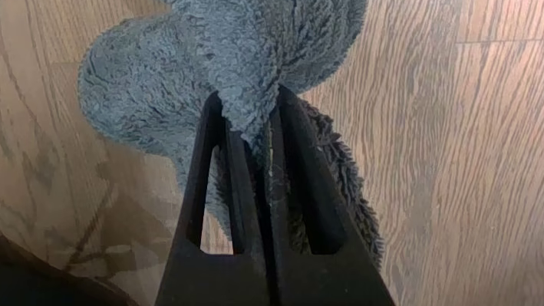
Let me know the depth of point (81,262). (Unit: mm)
548
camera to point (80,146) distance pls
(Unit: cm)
48.0
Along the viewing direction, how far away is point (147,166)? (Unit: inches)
19.6
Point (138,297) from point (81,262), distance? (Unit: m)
0.081
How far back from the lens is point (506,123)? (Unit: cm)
52.9
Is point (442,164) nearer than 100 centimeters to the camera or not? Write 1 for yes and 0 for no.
1
